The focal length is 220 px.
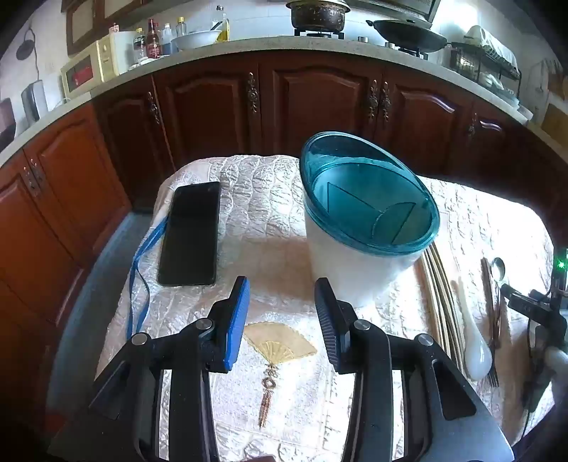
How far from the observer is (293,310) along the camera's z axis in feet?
0.698

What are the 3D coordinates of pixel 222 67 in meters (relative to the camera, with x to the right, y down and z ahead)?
(-0.190, -0.533, 0.543)

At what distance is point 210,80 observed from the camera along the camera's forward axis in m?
0.578

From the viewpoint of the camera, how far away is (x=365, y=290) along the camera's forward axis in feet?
0.583

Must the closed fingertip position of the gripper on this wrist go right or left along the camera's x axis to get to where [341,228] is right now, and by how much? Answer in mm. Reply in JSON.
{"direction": "right", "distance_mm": 39}

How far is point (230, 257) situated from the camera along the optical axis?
0.838 feet

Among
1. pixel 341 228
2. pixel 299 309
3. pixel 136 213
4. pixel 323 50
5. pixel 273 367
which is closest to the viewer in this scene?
pixel 341 228

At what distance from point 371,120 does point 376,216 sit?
2.028 feet

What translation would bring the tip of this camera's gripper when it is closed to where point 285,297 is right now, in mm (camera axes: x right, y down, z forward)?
(6, 34, 93)

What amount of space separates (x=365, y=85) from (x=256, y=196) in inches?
22.51

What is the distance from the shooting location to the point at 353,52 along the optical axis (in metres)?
0.458

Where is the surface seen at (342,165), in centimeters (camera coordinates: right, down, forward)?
(5.9, -6.4, 19.7)

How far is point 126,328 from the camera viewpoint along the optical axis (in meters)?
0.184

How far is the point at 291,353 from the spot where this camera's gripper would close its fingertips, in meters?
0.093

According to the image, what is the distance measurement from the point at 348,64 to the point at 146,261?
721 mm

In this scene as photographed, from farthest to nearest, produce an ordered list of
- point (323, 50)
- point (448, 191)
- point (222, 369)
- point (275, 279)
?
point (323, 50) → point (448, 191) → point (275, 279) → point (222, 369)

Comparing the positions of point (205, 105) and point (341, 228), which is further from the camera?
point (205, 105)

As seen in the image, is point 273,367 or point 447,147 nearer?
point 273,367

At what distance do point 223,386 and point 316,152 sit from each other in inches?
8.70

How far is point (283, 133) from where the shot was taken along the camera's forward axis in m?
0.711

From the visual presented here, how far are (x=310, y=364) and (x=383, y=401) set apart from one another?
0.494 ft

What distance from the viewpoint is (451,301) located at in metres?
0.200

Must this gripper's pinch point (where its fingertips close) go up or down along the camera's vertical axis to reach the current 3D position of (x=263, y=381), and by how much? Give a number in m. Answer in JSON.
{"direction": "down", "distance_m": 0.097}

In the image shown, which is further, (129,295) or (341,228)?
(129,295)

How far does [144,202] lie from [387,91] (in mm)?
1239

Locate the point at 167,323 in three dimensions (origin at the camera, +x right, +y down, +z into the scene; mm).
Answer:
(-121, 98, 196)

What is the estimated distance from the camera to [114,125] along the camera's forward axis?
68.4cm
